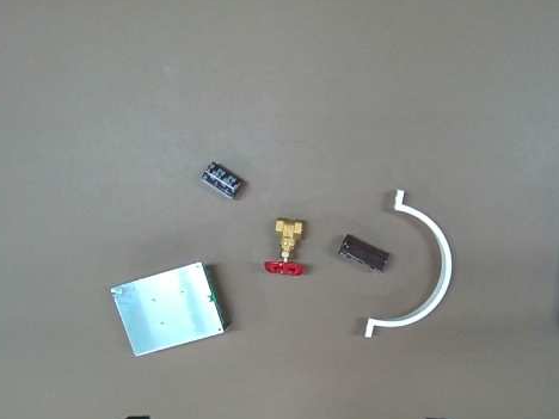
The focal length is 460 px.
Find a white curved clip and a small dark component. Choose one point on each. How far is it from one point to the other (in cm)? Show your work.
White curved clip: pixel (397, 322), depth: about 61.4 cm
Small dark component: pixel (354, 248), depth: about 60.5 cm
Gap in the image plane: about 11.3 cm
Depth gap = 61.4 - 60.5 = 0.9 cm
Distance = sqrt(gap in the image plane^2 + depth gap^2) = sqrt(11.3^2 + 0.9^2) = 11.3 cm
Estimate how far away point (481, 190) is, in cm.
60.6
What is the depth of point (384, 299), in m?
0.63
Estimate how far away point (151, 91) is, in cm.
60.5
